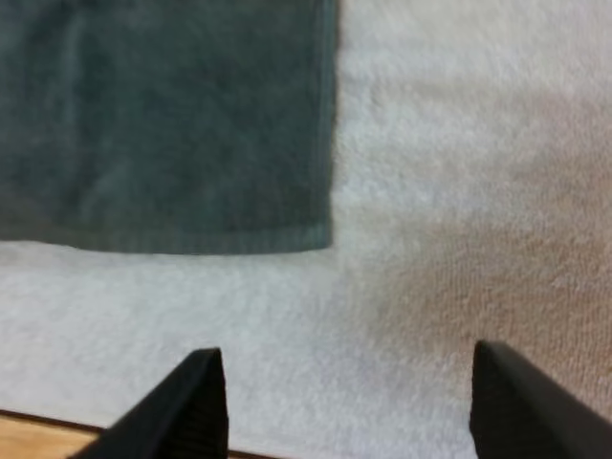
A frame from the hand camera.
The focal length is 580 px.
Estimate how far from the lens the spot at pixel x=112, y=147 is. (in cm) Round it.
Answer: About 32cm
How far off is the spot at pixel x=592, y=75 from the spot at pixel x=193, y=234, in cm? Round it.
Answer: About 21cm
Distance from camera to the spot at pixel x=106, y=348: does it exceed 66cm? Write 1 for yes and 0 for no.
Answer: 0
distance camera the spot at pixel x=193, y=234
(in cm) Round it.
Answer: About 31cm
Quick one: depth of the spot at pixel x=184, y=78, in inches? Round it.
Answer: About 12in
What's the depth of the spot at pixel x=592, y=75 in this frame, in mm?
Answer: About 280mm
